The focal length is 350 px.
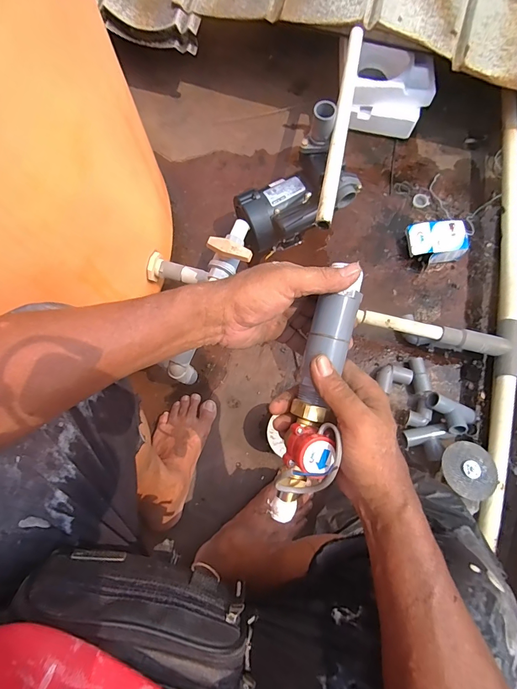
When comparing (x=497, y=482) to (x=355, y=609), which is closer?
(x=355, y=609)

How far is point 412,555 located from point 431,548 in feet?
0.056

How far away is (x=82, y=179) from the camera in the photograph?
42.7 centimetres

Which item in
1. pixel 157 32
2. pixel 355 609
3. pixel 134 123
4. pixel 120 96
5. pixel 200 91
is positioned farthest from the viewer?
pixel 200 91

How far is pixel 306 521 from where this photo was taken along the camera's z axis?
662 millimetres

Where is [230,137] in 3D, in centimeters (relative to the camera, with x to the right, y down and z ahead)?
(-7.3, -53.8, 90.3)

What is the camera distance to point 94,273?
1.693 ft

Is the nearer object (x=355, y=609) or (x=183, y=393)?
(x=355, y=609)

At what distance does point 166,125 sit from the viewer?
0.921m

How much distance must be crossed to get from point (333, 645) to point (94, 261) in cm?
53.7

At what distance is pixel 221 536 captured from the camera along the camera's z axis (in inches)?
24.05

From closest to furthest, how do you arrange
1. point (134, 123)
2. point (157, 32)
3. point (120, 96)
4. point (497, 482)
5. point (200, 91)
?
point (120, 96), point (134, 123), point (497, 482), point (157, 32), point (200, 91)

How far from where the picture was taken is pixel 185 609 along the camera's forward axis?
0.283 metres

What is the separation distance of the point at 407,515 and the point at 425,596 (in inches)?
2.13

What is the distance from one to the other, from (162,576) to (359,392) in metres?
0.241

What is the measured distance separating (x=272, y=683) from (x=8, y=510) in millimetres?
290

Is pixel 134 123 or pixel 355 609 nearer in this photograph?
pixel 355 609

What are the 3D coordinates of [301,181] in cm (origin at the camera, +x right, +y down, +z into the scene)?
(9.1, -34.3, 73.2)

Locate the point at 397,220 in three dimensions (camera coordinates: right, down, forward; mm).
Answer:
(339, -302, 847)

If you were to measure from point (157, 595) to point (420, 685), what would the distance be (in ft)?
0.665

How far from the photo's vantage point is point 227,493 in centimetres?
69.9

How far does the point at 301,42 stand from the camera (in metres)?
0.930

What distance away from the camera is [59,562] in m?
0.299
